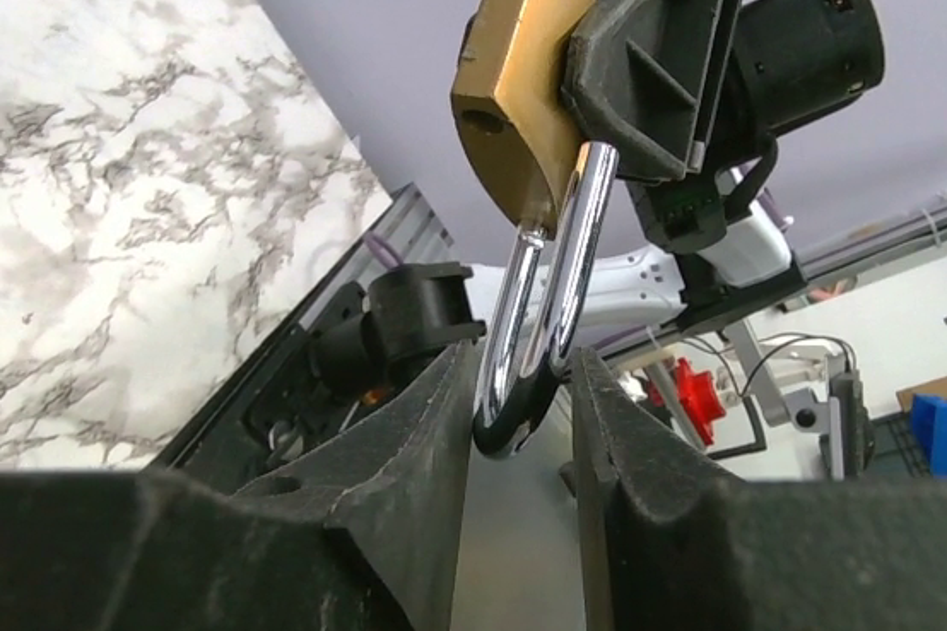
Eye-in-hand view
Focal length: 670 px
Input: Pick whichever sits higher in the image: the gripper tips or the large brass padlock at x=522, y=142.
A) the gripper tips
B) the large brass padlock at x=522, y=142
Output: B
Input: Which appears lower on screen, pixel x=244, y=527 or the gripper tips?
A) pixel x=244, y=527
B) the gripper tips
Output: A
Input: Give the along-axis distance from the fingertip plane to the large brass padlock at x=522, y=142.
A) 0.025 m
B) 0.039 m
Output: A
